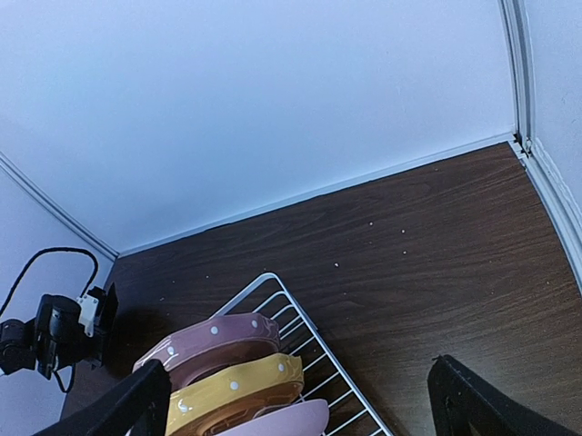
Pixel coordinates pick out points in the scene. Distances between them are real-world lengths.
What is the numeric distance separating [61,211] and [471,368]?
109.0 cm

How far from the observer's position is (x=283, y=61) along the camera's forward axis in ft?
1.417

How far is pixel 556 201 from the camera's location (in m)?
0.339

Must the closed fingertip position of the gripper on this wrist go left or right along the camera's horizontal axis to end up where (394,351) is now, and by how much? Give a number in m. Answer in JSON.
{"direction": "right", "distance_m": 0.119}

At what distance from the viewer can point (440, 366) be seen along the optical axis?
0.086 m

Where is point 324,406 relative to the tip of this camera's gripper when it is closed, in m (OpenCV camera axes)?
(0.023, 0.109, 0.138)

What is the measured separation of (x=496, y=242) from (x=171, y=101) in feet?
1.864

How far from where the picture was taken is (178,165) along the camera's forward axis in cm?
61.3

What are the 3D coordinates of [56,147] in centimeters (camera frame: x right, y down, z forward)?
(-60.1, -17.3, 60.2)

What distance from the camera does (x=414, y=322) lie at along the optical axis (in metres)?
0.349

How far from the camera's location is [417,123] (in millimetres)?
478

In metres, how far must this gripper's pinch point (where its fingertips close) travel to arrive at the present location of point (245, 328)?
0.217

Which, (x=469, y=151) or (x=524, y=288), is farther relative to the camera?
(x=469, y=151)

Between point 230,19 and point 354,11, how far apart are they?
180 millimetres

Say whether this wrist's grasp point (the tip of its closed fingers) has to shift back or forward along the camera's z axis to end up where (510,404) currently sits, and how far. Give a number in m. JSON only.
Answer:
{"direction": "back", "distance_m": 0.037}

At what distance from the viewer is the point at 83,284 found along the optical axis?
810 mm

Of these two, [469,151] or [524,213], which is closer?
[524,213]

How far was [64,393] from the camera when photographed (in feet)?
1.954

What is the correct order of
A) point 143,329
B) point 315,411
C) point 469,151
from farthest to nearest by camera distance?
point 143,329
point 469,151
point 315,411

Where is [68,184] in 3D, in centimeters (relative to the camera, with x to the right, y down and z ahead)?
(-63.6, -8.8, 70.1)

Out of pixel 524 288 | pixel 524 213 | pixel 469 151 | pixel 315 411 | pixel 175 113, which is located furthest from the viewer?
pixel 175 113

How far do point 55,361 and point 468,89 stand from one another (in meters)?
0.790

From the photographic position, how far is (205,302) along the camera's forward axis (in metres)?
0.559

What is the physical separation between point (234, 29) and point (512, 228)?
0.489m

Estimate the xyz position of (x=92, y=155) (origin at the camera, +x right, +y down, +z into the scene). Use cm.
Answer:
(-48.3, -14.4, 61.5)

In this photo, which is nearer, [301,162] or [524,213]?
[524,213]

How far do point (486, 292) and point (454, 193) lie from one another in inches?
6.78
